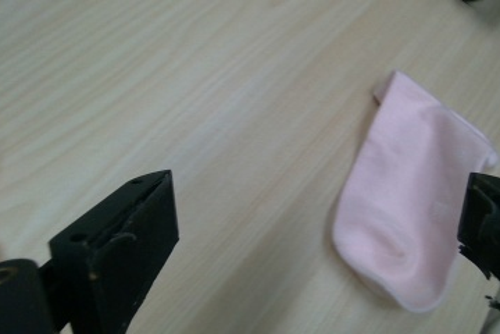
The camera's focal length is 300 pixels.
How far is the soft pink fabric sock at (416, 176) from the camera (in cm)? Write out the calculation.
Actual span ≈ 12.3 cm
Edge pixels: (372, 289), (444, 108)
Apparent span = sqrt((444 - 372)^2 + (289 - 108)^2) = 195 px
Depth = focal length * actual span / apparent span = 300 * 12.3 / 195 = 18.9 cm
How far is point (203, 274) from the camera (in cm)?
16.1
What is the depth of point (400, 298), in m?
0.17
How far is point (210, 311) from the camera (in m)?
0.16
